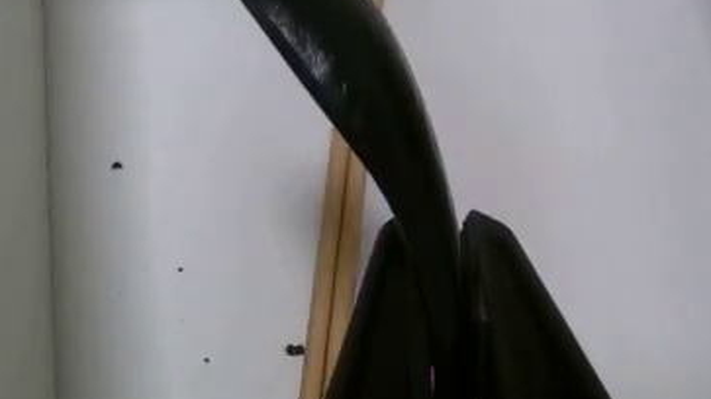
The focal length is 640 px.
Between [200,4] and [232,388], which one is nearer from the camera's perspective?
[232,388]

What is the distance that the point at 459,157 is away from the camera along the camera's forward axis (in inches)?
8.70

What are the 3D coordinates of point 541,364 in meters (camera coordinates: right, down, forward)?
(0.025, 0.023, 0.084)

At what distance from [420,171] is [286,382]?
0.123 meters

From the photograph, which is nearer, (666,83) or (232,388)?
(232,388)

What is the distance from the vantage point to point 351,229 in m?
0.207

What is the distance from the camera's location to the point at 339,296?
0.201 m

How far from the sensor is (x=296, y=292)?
20.4cm

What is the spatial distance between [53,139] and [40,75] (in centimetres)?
2.2

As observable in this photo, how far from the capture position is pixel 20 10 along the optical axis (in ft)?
0.686

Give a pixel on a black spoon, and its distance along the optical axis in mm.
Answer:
(335, 53), 90 mm

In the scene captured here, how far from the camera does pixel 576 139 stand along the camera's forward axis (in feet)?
0.740

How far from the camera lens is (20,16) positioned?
20.8 centimetres

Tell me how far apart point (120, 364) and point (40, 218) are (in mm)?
51

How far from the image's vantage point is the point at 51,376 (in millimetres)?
192

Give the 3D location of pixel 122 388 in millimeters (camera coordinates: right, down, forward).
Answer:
(-71, 58, 194)

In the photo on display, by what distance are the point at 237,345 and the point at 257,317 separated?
1.0cm
